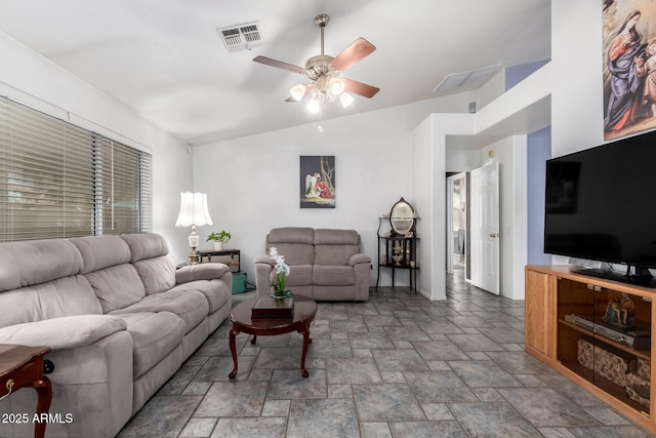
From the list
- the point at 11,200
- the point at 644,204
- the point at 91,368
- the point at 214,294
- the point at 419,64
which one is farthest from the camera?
the point at 419,64

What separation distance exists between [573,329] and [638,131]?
148 cm

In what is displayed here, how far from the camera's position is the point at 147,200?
3812 mm

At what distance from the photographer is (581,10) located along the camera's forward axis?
2.46m

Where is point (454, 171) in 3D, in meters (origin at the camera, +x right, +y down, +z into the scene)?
(2.26, -0.84, 5.34)

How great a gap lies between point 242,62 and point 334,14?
3.16ft

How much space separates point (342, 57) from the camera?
2.30 metres

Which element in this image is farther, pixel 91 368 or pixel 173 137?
pixel 173 137

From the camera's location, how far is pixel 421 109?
5246 mm

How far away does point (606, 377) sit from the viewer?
1.98 metres

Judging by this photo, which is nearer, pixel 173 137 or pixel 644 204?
pixel 644 204

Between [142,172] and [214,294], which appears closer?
[214,294]

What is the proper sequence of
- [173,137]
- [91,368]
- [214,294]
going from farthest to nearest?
1. [173,137]
2. [214,294]
3. [91,368]

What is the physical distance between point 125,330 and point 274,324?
0.90 metres

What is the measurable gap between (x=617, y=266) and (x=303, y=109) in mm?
3899

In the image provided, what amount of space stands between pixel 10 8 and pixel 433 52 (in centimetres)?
358

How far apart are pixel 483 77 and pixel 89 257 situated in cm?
525

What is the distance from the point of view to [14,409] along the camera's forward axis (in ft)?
4.75

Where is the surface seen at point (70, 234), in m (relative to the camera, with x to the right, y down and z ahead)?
(-2.25, 0.13, 2.62)

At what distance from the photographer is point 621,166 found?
1.89 meters

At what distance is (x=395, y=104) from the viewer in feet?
16.8

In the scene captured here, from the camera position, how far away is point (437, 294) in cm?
432

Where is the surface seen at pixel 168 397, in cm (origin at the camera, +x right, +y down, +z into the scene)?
(-104, 116, 195)
